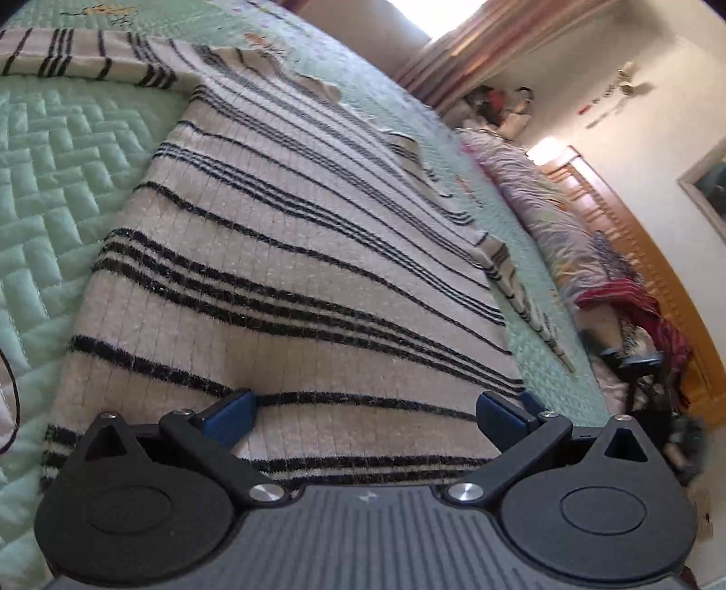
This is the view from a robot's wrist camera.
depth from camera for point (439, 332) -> 0.264 m
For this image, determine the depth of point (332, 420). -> 0.154 m
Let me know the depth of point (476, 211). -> 0.718 m
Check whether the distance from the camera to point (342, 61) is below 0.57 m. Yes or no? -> no
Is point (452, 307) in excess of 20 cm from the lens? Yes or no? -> yes
